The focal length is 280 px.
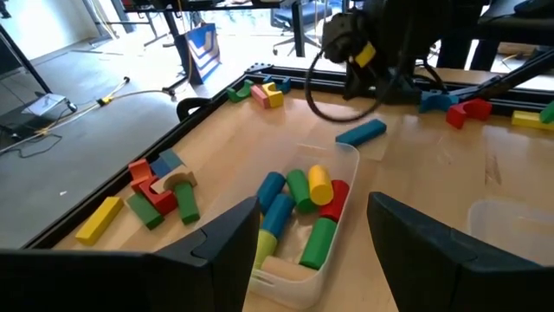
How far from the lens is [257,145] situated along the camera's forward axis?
0.53m

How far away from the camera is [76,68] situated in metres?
3.84

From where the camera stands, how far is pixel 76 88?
10.862 feet

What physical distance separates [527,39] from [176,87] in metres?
2.90

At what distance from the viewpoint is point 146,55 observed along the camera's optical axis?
12.569 ft

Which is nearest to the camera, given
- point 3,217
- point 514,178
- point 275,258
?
point 275,258

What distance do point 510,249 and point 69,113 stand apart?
352.3cm

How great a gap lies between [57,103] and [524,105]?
11.474ft

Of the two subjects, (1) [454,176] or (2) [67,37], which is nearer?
(1) [454,176]

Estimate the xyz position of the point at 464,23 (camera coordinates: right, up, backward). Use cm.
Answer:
(49.4, 36.0, -74.0)

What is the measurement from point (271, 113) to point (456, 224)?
397 millimetres

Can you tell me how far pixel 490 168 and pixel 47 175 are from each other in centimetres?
266.9

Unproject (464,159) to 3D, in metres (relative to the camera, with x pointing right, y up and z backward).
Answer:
(0.285, -0.001, -0.428)

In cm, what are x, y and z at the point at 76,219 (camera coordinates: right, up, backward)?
(-31.2, -9.4, -42.6)

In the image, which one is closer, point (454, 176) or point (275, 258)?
point (275, 258)

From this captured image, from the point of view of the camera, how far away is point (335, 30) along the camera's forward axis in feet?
1.13

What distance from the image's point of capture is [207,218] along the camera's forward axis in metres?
0.41

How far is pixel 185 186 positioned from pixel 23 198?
86.76 inches

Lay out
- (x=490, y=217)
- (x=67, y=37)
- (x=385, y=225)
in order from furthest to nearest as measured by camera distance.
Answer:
(x=67, y=37), (x=490, y=217), (x=385, y=225)

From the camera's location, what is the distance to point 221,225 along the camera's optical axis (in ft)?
0.25

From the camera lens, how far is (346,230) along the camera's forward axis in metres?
0.36

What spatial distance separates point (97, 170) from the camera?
2048 millimetres
